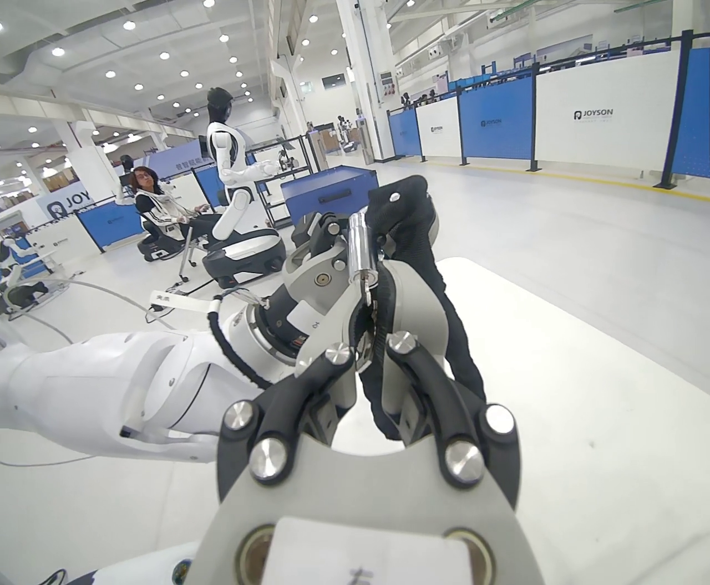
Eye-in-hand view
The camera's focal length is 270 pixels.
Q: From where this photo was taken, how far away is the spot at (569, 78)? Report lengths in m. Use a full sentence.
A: The camera is separated from the spot at (569, 78) by 2.592 metres.
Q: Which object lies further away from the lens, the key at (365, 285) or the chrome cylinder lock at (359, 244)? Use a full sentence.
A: Of the pair the key at (365, 285) and the chrome cylinder lock at (359, 244), the one farther out is the chrome cylinder lock.
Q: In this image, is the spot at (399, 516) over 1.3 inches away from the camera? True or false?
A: true
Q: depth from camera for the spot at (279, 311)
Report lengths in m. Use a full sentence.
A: The camera is separated from the spot at (279, 311) by 0.189 metres.
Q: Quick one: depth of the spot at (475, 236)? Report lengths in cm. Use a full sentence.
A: The z-distance from the camera to the spot at (475, 236) is 224.0 centimetres.
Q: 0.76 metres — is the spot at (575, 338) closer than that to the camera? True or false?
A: true
